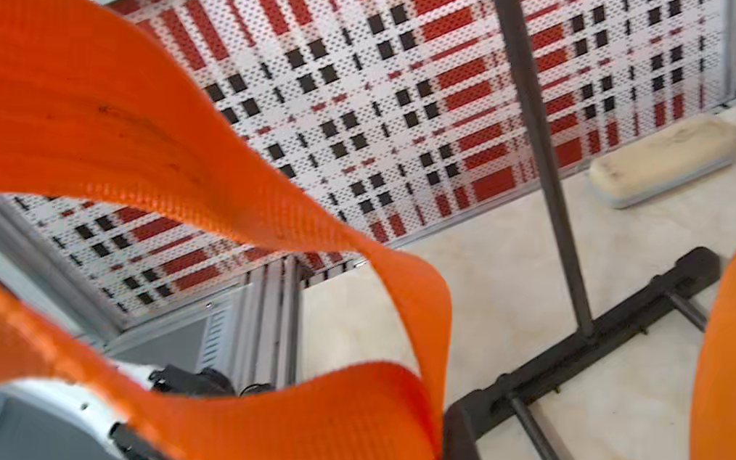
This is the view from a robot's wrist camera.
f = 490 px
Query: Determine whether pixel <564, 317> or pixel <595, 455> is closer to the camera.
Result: pixel <595, 455>
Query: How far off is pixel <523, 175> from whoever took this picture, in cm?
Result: 74.6
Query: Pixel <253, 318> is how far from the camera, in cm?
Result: 71.9
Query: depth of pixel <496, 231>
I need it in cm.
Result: 64.7
